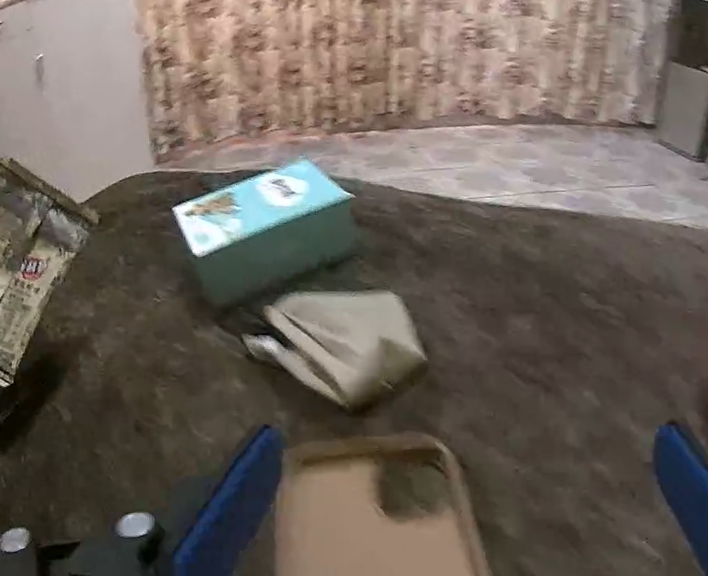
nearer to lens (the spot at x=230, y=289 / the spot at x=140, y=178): spot at x=230, y=289
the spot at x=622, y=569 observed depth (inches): 6
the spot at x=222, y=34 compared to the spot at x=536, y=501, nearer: spot at x=536, y=501
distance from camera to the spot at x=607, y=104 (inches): 94
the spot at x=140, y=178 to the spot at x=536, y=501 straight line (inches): 19
